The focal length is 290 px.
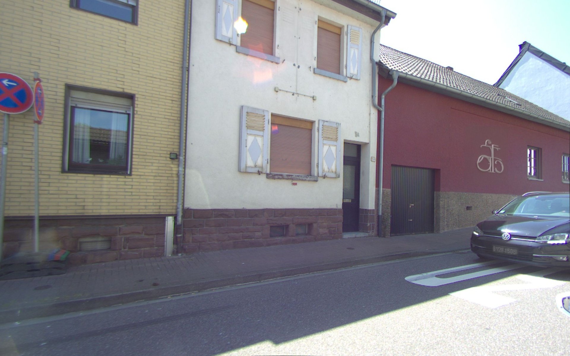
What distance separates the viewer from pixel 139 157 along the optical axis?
5484 mm

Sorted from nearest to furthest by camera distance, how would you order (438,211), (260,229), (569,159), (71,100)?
1. (71,100)
2. (260,229)
3. (438,211)
4. (569,159)

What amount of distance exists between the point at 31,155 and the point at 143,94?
199 cm

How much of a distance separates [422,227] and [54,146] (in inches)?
398

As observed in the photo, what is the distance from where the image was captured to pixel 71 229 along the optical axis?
4.98 m

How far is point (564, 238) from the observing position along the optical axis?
17.7ft

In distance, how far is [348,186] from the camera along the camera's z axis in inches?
355

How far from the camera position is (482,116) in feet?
38.6

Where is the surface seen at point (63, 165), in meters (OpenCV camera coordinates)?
(-3.87, -0.23, 5.05)

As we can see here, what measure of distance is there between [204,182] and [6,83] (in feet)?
11.1

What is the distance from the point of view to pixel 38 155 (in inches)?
188

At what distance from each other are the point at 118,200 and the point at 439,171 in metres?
9.72

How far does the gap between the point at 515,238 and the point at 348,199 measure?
13.1 ft

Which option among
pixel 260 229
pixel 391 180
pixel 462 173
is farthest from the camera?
pixel 462 173

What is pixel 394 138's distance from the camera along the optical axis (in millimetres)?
9053

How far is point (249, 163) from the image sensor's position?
21.7 feet

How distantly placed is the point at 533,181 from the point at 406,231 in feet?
29.6

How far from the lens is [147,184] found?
5578 mm

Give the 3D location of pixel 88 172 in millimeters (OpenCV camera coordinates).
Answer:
(-3468, -128, 5099)

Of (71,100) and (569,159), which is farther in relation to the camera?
(569,159)

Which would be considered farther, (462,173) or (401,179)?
(462,173)

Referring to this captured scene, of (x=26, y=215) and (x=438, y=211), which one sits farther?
(x=438, y=211)

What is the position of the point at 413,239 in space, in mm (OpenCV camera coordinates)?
(3652, 1659, 8475)
